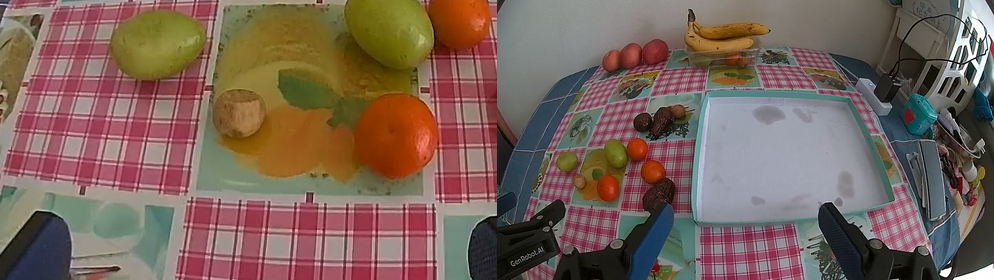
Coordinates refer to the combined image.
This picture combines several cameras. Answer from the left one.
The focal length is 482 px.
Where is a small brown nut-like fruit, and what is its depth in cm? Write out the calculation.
Position in the image: (239, 113)
Endpoints: (213, 114), (266, 114)
Size in the image = 266 - 213 = 53 px
Physical size ≈ 2.7 cm
Distance = focal length * physical size / size in the image = 482 * 2.7 / 53 = 24.6 cm
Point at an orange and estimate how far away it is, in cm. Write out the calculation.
Position in the image: (395, 135)
Endpoints: (396, 93), (396, 179)
Size in the image = 179 - 93 = 86 px
Physical size ≈ 3.9 cm
Distance = focal length * physical size / size in the image = 482 * 3.9 / 86 = 21.9 cm
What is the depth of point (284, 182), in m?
0.236
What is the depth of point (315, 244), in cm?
21.7
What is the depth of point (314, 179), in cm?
23.4
